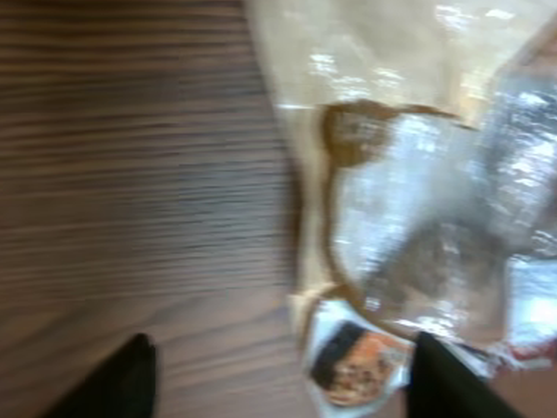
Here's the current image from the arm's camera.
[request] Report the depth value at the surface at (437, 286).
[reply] Approximately 0.197 metres
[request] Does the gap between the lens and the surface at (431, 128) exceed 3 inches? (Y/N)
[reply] Y
